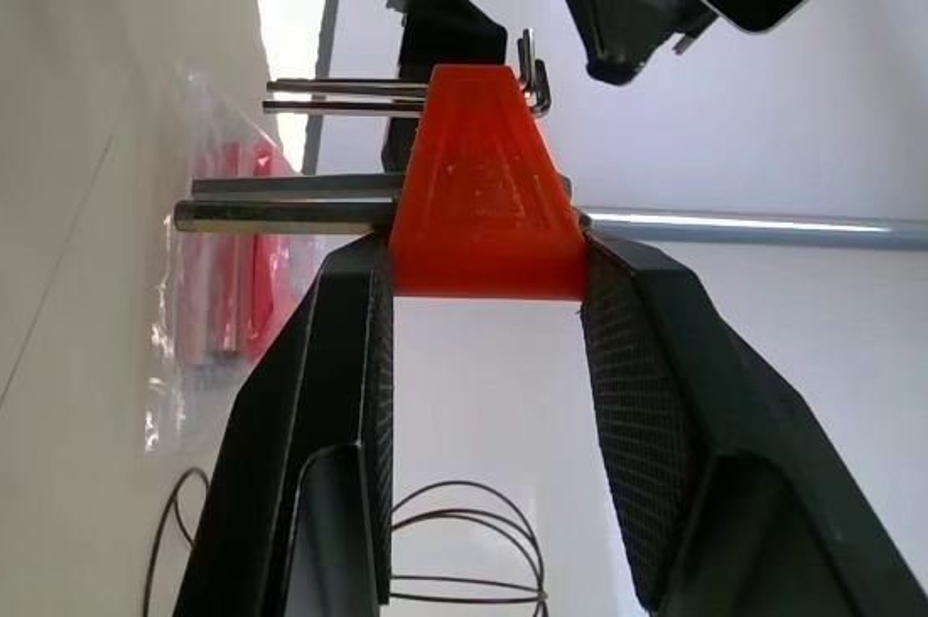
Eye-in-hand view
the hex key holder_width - 24 millimetres
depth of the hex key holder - 102 millimetres
